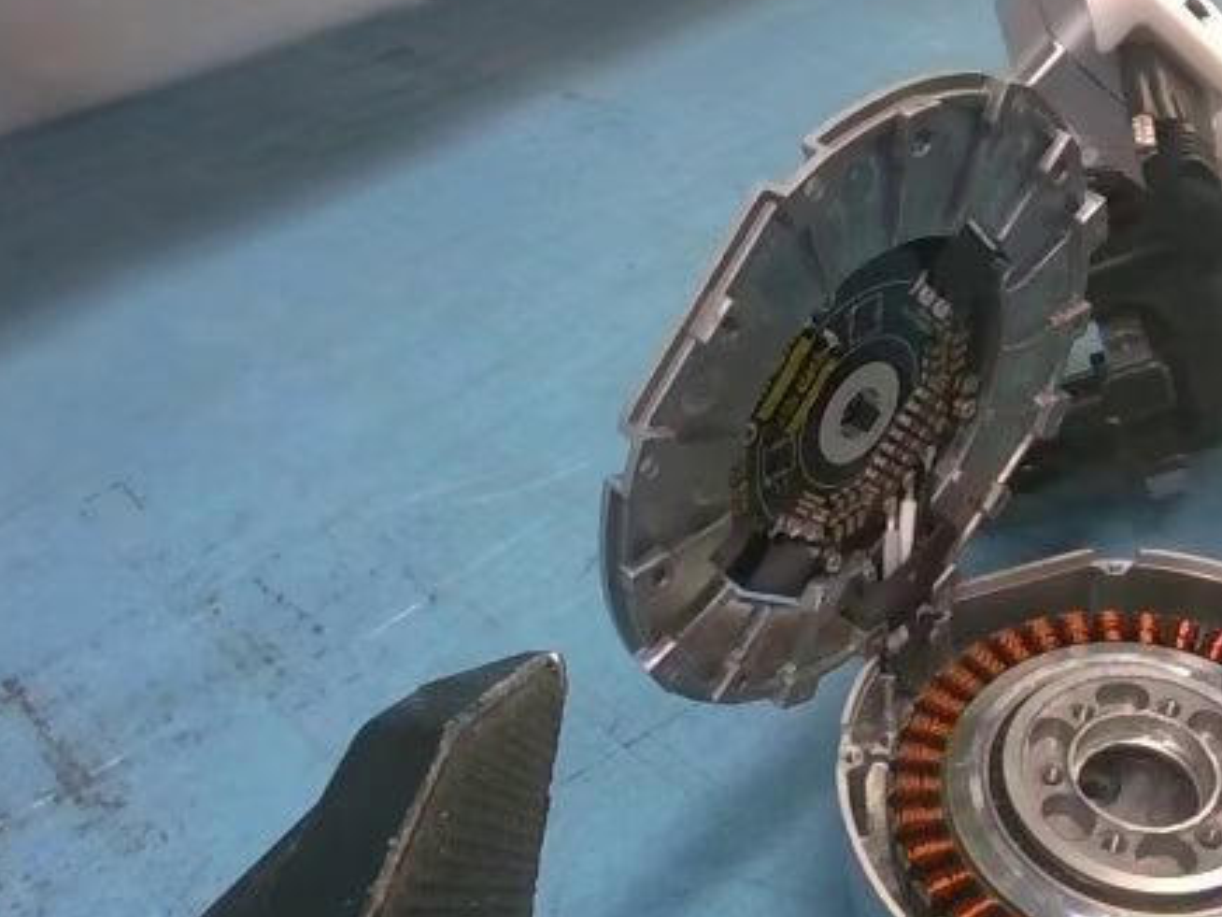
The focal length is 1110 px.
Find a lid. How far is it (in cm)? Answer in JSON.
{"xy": [839, 413], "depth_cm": 15.5}
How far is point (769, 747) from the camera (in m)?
0.221
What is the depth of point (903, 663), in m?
0.192
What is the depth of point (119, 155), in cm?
46.0
